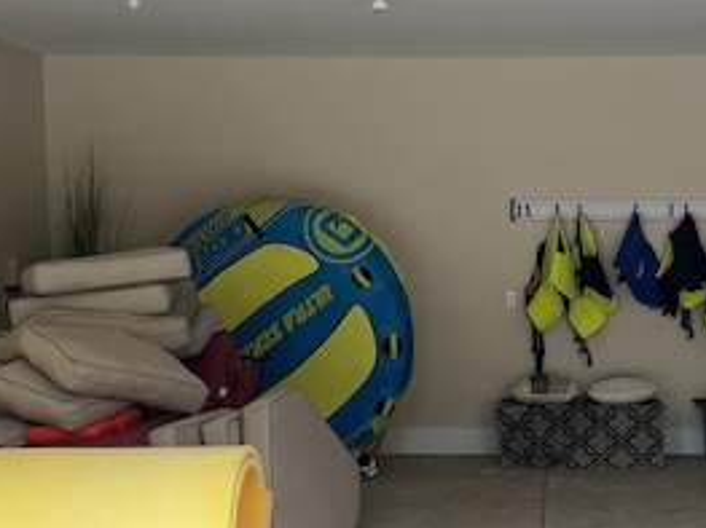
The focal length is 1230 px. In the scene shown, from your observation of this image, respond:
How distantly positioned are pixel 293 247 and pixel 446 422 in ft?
4.97

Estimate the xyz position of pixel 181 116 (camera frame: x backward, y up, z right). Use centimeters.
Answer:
(-776, 87, -100)

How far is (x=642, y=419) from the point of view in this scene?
22.7 ft

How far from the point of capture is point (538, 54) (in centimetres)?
732

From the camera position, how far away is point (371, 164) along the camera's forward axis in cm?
759

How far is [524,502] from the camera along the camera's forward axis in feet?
19.8

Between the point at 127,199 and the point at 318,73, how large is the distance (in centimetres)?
139

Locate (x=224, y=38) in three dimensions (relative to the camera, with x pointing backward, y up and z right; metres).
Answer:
(-7.02, 1.21, -0.67)

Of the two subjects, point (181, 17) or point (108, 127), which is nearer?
point (181, 17)

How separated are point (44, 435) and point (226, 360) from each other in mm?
1265

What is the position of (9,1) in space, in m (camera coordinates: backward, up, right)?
(-6.10, 1.18, -1.54)

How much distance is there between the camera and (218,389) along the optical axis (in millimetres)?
5688

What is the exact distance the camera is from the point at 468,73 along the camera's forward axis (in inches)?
295

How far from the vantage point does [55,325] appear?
4924 millimetres

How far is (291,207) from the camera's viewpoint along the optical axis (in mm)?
7006

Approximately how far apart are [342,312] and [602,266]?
1.66 meters

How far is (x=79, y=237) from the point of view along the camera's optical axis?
7261 mm

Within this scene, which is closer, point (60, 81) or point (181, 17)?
point (181, 17)

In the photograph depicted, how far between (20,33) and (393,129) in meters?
2.09

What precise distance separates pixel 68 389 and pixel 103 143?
10.7 ft
